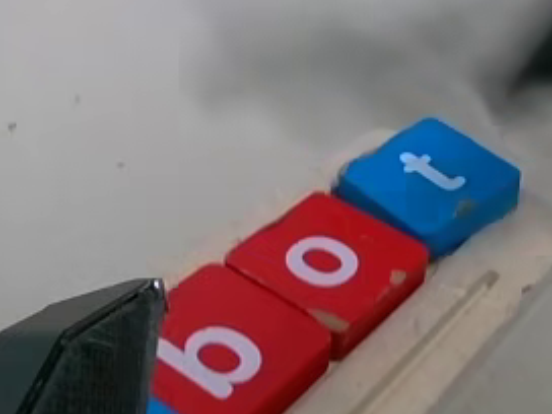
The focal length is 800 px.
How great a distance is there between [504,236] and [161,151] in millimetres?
87

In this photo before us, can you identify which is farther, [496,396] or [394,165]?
[394,165]

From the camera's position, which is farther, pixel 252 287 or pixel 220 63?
pixel 220 63

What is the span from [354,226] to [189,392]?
0.178 ft

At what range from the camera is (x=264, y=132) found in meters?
0.216

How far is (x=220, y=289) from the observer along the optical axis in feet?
0.509

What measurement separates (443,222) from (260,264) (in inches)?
1.65

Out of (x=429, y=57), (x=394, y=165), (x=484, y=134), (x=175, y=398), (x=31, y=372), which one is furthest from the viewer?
(x=429, y=57)

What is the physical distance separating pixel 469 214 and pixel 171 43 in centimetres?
11.6

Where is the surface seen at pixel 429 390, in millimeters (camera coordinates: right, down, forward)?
(29, 35, 148)

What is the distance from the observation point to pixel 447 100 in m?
0.232

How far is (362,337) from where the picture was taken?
0.155 m

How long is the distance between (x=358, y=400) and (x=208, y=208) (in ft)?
0.213

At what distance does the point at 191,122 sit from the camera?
8.58 inches

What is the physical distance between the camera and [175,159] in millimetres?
205

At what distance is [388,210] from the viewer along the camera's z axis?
17.4 centimetres

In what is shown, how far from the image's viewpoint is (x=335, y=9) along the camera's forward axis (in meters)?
0.275

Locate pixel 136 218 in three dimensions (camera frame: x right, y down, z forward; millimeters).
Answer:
(-31, 3, 187)

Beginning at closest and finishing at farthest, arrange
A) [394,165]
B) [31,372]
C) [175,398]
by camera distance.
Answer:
[31,372], [175,398], [394,165]

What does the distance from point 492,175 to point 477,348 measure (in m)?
0.047

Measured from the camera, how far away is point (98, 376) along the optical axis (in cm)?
8.3

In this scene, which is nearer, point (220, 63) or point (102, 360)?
point (102, 360)

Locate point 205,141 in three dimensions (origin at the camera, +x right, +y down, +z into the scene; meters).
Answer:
(-0.017, -0.017, 0.211)
